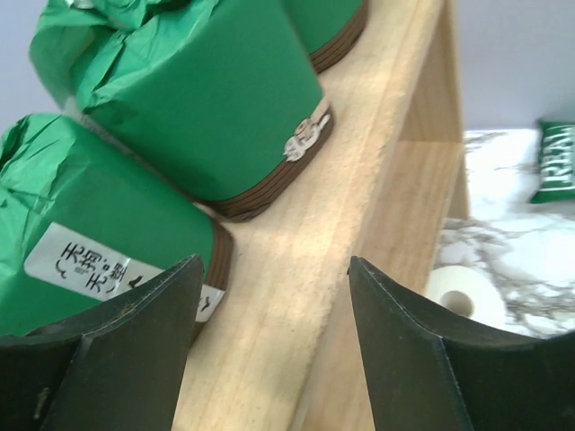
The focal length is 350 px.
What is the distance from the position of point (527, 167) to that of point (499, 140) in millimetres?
75

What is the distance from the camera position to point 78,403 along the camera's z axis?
2.50 inches

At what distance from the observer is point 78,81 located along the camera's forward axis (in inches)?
6.39

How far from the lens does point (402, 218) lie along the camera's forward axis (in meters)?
0.416

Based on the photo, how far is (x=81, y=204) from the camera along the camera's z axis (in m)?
0.134

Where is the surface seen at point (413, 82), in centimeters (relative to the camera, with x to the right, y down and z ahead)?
(8.3, -9.3, 23.6)

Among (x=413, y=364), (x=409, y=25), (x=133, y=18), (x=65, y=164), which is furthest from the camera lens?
(x=409, y=25)

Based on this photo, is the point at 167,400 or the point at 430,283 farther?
the point at 430,283

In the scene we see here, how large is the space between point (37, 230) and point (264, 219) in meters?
0.125

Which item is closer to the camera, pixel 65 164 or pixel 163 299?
pixel 163 299

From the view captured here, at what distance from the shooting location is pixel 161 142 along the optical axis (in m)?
0.167

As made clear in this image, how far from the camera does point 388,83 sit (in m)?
0.231

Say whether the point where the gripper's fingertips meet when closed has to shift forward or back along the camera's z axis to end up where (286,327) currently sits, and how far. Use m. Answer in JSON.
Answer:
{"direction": "forward", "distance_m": 0.035}

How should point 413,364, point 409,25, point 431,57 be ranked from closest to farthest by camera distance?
point 413,364 → point 409,25 → point 431,57

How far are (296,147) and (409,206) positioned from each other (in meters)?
0.254

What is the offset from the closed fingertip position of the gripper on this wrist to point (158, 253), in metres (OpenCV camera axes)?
(-0.055, -0.003, 0.014)

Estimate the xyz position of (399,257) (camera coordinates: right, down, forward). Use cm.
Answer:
(12.4, 4.2, 39.7)

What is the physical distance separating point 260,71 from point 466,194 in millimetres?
467

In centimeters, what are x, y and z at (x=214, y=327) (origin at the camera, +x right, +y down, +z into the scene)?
(-4.4, 6.2, 20.4)

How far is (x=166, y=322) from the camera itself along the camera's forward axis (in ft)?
0.347

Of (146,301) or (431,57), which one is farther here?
(431,57)

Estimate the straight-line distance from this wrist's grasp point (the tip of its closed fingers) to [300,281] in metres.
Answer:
0.048

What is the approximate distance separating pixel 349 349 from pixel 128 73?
0.331 m

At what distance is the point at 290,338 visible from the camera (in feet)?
0.593

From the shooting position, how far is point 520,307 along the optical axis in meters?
0.505

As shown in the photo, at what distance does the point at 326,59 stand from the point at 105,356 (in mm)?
237

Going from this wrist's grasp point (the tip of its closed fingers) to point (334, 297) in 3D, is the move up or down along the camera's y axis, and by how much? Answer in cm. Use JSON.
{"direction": "down", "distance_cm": 2.1}
